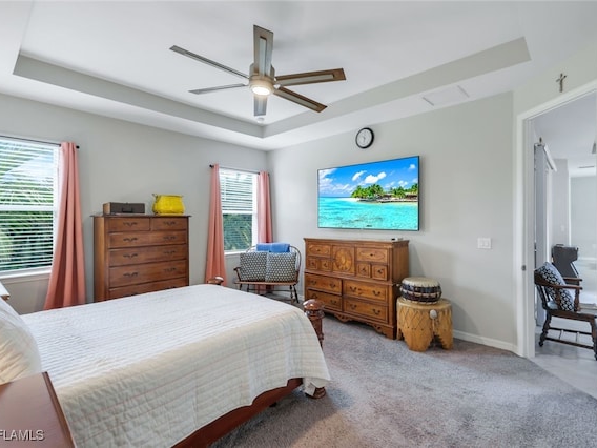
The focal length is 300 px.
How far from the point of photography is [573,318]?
2890 millimetres

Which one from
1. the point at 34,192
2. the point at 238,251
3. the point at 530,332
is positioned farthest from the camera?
the point at 238,251

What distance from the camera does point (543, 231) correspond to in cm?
375

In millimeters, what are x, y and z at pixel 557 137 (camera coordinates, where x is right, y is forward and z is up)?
(3770, 4218, 1261)

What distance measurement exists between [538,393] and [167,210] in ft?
13.6

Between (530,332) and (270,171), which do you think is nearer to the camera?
(530,332)

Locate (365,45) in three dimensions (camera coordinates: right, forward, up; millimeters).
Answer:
(565, 2496, 1500)

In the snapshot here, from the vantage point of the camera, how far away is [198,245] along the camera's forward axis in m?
4.61

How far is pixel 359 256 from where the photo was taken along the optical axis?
368 centimetres

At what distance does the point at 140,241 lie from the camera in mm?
3537

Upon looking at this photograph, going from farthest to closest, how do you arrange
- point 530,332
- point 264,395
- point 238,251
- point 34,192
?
point 238,251 > point 34,192 > point 530,332 > point 264,395

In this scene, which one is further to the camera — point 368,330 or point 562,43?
point 368,330

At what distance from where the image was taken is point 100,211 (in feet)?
12.0

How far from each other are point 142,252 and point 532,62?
4248mm

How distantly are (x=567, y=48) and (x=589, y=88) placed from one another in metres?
0.36

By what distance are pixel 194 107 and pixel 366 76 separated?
2.19 m

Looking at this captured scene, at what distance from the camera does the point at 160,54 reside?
8.76ft

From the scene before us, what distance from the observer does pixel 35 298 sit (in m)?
3.27

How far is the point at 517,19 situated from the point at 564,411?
279cm

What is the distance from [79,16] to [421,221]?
3.70 meters

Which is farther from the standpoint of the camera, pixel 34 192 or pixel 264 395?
pixel 34 192

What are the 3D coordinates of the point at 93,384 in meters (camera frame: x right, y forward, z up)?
(-0.86, 1.28, -0.67)

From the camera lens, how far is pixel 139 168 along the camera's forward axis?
399 cm
